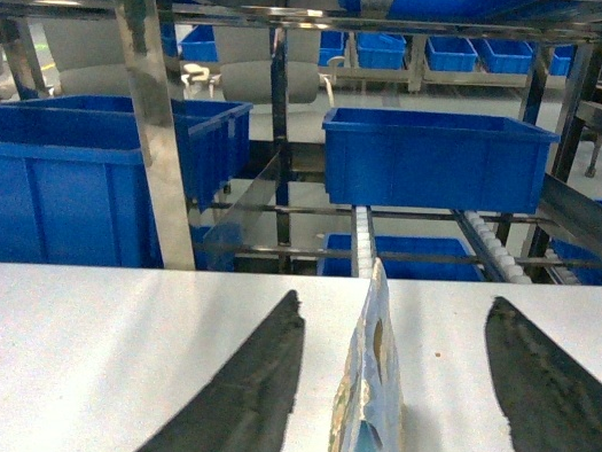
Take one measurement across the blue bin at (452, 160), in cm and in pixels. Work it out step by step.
Real span ≈ 44.3 cm
Edges: (325, 154), (544, 165)
Span in the image = √((544 - 325)² + (165 - 154)²) = 219 px
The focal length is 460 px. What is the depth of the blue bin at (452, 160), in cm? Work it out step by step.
Distance = focal length × real span / span in the image = 460 × 44.3 / 219 = 93.1 cm
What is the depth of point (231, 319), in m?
0.471
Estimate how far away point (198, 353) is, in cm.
43.2
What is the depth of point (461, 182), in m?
0.943
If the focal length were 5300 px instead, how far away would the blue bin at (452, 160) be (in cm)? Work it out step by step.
Distance = focal length × real span / span in the image = 5300 × 44.3 / 219 = 1072.1 cm
